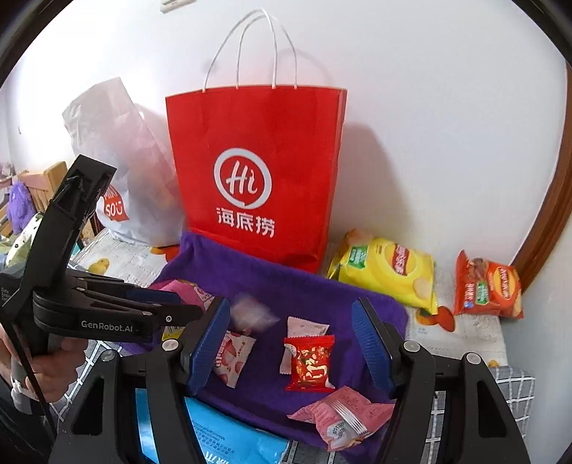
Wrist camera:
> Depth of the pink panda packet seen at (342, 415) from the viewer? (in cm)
13.8cm.
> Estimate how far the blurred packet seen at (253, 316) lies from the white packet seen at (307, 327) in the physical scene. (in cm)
7.4cm.
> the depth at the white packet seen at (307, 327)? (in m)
0.269m.
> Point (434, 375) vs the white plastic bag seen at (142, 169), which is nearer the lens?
Point (434, 375).
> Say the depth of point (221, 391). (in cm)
20.2cm.
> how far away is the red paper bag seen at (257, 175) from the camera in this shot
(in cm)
27.2cm.
